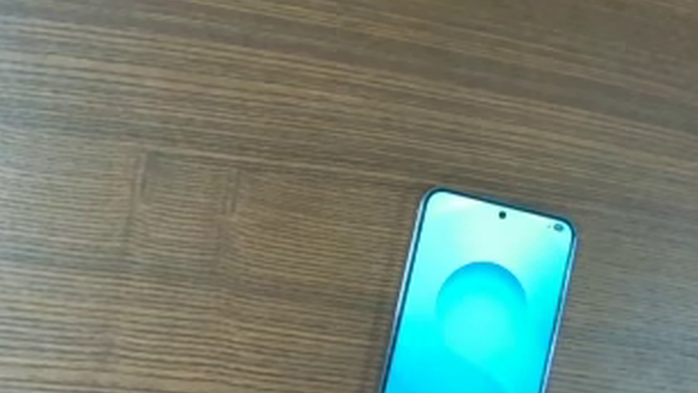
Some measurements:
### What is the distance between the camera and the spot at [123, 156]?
29.1 cm

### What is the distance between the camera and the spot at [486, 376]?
30.8 cm

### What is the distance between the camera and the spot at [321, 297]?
30.4 cm

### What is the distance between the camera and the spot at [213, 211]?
29.7 cm

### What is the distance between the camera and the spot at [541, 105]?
32.8 cm

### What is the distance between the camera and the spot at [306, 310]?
30.3 cm

